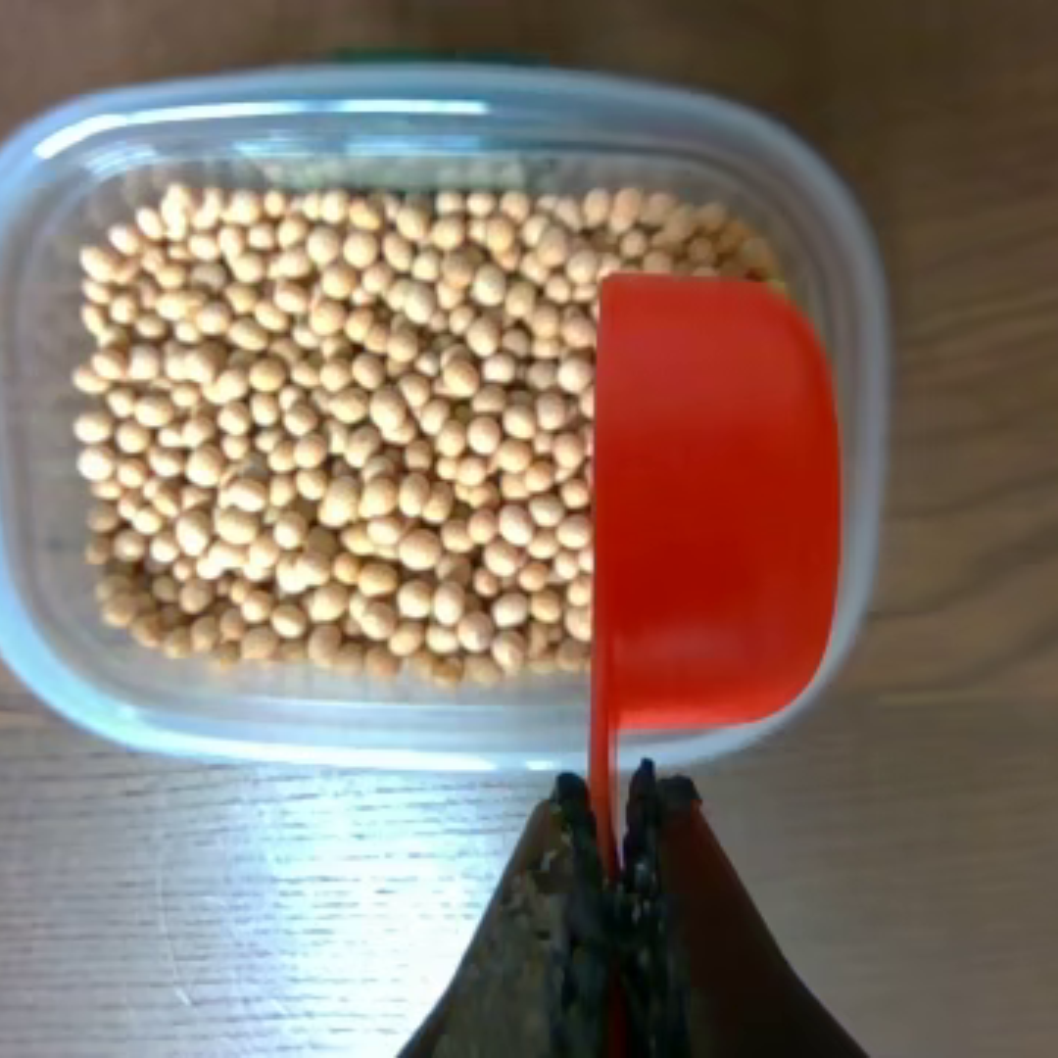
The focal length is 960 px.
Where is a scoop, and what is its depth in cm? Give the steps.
Location: (718, 424)
Edges: (598, 563), (836, 567)
Apparent size = √((836 - 598)² + (567 - 563)²) = 238 px
True size ≈ 2.5 cm
Depth = focal length × true size / apparent size = 960 × 2.5 / 238 = 10.1 cm
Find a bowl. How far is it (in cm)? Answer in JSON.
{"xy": [307, 127], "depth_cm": 15.8}
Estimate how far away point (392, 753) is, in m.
0.179
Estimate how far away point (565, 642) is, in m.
0.184
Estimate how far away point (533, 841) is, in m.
0.088
